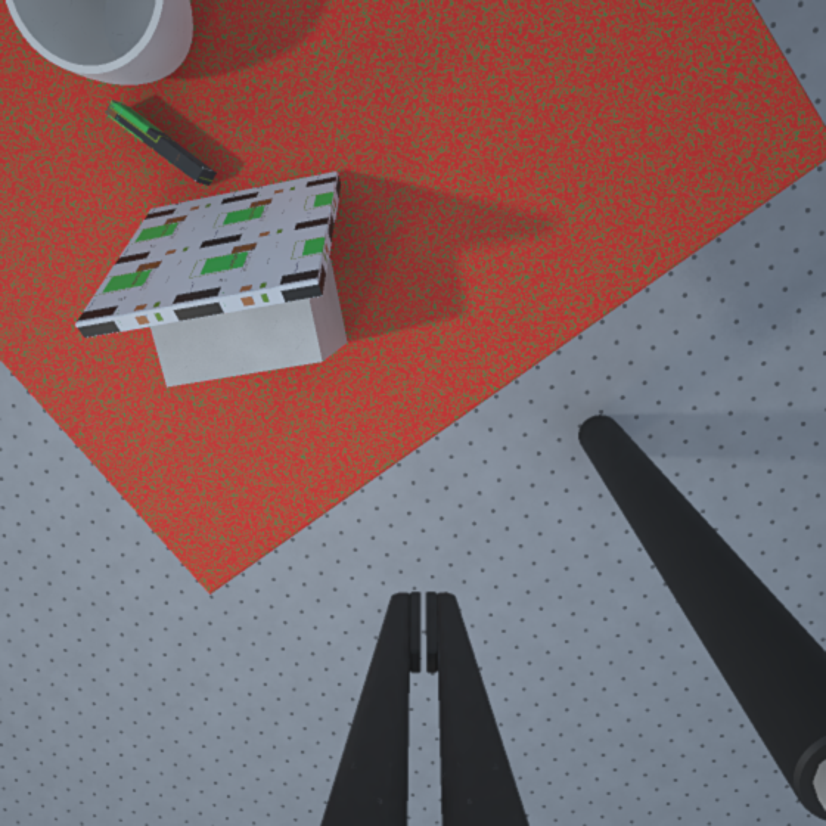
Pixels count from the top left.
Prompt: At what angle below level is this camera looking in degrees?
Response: 75

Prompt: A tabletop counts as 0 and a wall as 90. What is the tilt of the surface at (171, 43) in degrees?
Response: 83

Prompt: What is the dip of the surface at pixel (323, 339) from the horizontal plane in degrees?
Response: 89

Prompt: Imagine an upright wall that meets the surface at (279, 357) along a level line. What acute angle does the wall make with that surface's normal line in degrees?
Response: 0

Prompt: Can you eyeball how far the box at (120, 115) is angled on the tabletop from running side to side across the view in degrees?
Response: 37

